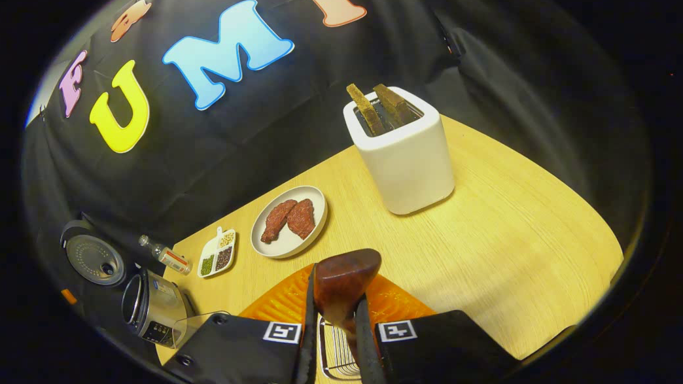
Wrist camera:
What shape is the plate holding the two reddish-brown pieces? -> The plate is round.
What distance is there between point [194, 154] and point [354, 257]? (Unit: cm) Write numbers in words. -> Sixty-eight centimetres.
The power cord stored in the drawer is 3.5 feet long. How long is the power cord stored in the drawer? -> 3.5 feet
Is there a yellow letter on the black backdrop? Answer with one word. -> Yes
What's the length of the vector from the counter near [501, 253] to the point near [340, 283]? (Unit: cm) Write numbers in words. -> Twenty-four centimetres.
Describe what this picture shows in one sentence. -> A gripper holds a dark reddish-brown object over a light wooden table with a white toaster, a plate of reddish-brown meat-like pieces and a small divided dish, in front of a black backdrop with colorful letters.
